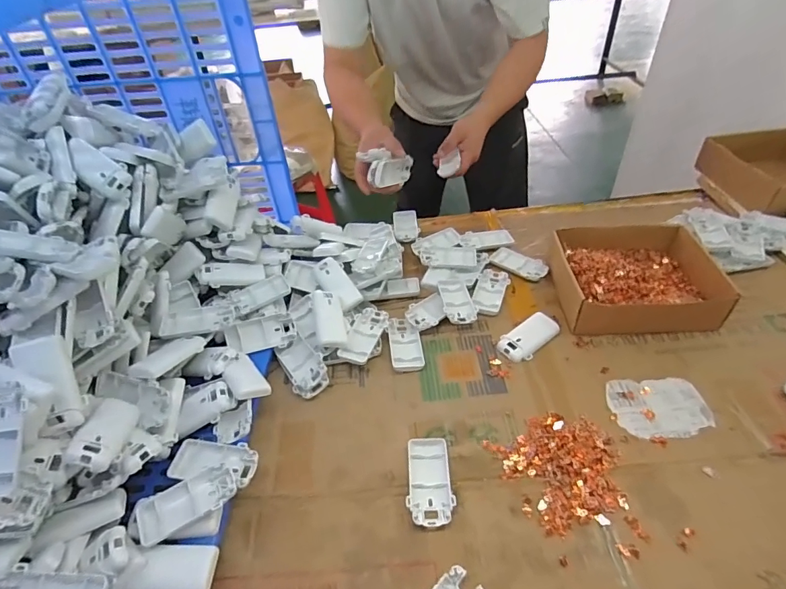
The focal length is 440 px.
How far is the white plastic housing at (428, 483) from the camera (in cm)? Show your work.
Endpoints: (431, 438), (431, 528)
Real span ≈ 10.4 cm
Span in the image = 528 - 438 = 90 px
Distance = focal length · real span / span in the image = 440 · 10.4 / 90 = 50.8 cm
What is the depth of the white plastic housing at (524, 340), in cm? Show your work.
Endpoints: (504, 357), (549, 316)
Real span ≈ 8.7 cm
Span in the image = √((549 - 504)² + (357 - 316)²) = 61 px
Distance = focal length · real span / span in the image = 440 · 8.7 / 61 = 62.8 cm
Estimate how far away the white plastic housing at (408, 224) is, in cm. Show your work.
Endpoints: (406, 210), (406, 243)
Real span ≈ 6.4 cm
Span in the image = 243 - 210 = 33 px
Distance = focal length · real span / span in the image = 440 · 6.4 / 33 = 85.3 cm
